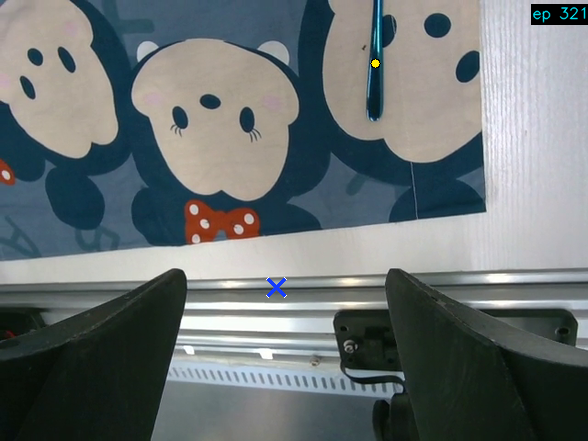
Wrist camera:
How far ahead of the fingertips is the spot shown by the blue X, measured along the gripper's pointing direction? 4.0 inches
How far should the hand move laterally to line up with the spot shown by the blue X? 0.5 inches to the left
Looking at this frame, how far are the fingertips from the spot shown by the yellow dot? 6.6 inches
